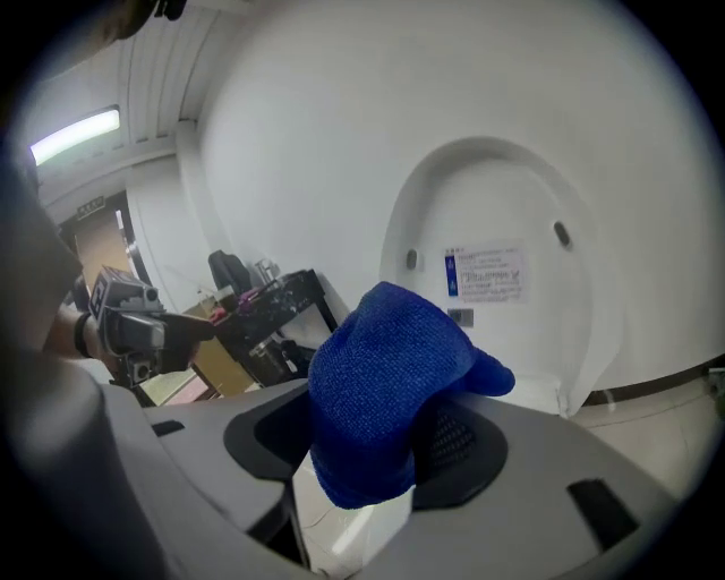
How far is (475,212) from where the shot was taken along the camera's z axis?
22.5 centimetres

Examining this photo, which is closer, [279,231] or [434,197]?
[434,197]

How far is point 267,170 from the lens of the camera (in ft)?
2.17

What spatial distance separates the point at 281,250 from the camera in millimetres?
863

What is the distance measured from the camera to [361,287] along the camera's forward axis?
0.71 metres

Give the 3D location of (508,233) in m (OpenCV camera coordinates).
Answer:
(0.217, -0.084, 0.207)

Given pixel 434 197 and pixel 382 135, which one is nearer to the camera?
pixel 434 197

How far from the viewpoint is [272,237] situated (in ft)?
2.80

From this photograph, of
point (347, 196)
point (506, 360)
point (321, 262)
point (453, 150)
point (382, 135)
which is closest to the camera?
point (453, 150)

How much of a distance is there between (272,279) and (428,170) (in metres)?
1.07

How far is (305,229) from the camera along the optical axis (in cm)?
71.6

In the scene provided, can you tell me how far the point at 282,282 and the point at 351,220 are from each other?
0.39 metres

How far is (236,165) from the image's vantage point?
0.75 m

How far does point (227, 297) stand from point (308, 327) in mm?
662

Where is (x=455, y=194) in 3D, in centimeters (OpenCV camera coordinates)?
(14.5, -15.0, 23.1)

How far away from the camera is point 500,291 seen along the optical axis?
0.23 m

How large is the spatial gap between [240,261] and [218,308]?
23.84 inches
